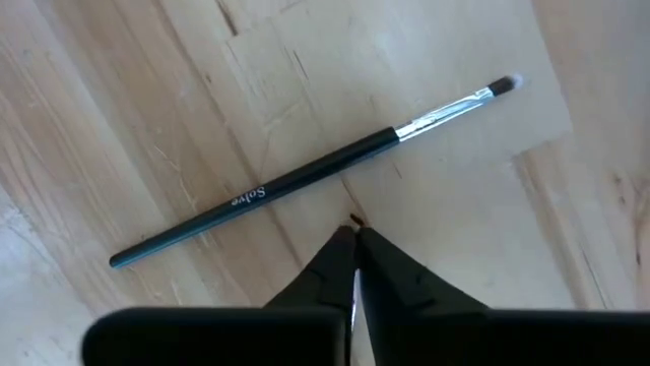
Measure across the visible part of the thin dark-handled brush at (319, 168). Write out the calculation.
Real size ≈ 14.0 cm
Opposite edges: (109, 263), (518, 79)
Size in pixels = √((518 − 109)² + (263 − 79)²) = 448 px
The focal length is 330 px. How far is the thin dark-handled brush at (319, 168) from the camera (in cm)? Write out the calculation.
Distance from the camera = focal length × real size ÷ size in pixels = 330 × 14.0 ÷ 448 = 10.3 cm
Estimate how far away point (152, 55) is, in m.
0.10
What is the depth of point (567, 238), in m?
0.11
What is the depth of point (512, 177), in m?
0.10
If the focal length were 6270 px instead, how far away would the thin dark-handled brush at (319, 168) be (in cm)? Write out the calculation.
Distance from the camera = focal length × real size ÷ size in pixels = 6270 × 14.0 ÷ 448 = 195.9 cm
